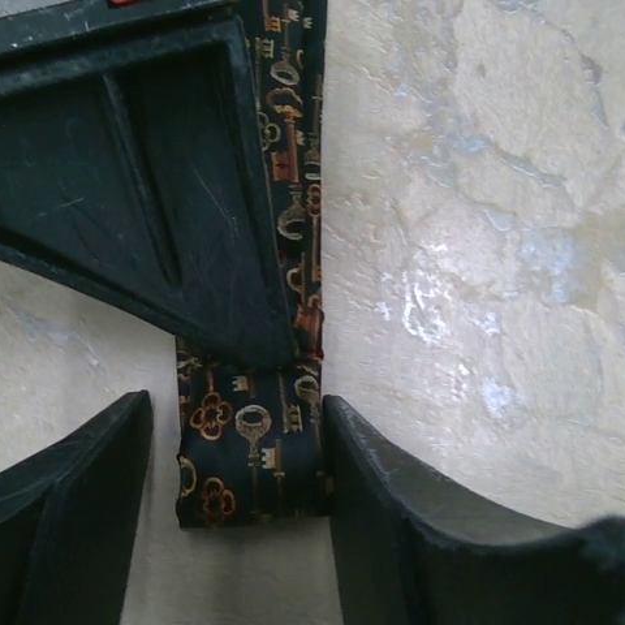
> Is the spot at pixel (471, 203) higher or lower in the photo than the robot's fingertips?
The spot at pixel (471, 203) is higher in the photo.
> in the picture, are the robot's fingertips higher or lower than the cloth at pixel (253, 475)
The robot's fingertips are higher in the picture.
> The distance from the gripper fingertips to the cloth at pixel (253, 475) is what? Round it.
Around 2 centimetres, I'd say.
